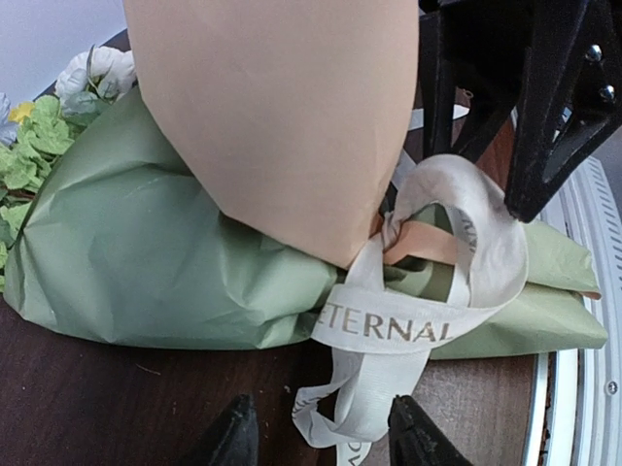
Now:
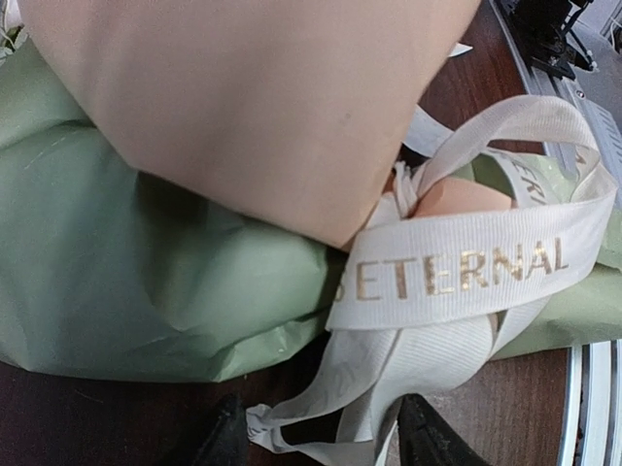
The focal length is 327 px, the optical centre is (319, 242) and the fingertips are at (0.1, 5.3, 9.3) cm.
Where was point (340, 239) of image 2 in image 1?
[342, 263]
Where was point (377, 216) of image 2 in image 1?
[363, 253]
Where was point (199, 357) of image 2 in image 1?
[251, 325]
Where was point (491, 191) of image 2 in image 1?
[442, 234]
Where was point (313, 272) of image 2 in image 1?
[326, 278]
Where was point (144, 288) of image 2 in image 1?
[221, 280]
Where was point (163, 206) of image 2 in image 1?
[235, 231]
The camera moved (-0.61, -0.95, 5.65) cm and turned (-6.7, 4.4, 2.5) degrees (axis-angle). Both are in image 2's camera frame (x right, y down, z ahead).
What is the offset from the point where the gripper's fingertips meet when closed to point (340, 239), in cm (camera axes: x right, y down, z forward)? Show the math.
In image 1: (342, 263)
Lens distortion: small
With the camera's turn undone = (342, 263) rotated by (6.7, -4.4, -2.5) degrees = (317, 224)
Shift in x = 317 - 340 = -23 px
Pixels from centre = 317 - 319 = -2 px
Depth = (focal length * move right - pixels from centre * move ahead) / shift = (327 * (-0.61) - (-2) * 5.65) / (-23) = (-199.47 - (-11.3)) / (-23) = -188.17 / (-23) = 8.2 cm
Right of the camera = (x - centre x) * depth / focal length = (340 - 319) * 8.2 / 327 = 0.5 cm
Down from the camera = (y - centre y) * depth / focal length = (239 - 242) * 8.2 / 327 = -0.1 cm
Offset = (right, down, depth) - fingertips = (0.5, -0.1, 8.2) - (0.1, 5.3, 9.3) = (0.4, -5.4, -1.1) cm
Is that point where the fingertips would close? no
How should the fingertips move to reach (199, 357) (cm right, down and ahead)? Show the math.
In image 1: (251, 325)
Lens distortion: too large to triangulate
Estimated depth ≈ 8.1 cm
Right of the camera ≈ -3.2 cm
Down from the camera ≈ 3.1 cm
Offset = (right, down, depth) - fingertips = (-3.2, 3.1, 8.1) - (0.1, 5.3, 9.3) = (-3.3, -2.2, -1.2) cm
Is that point where the fingertips would close? no
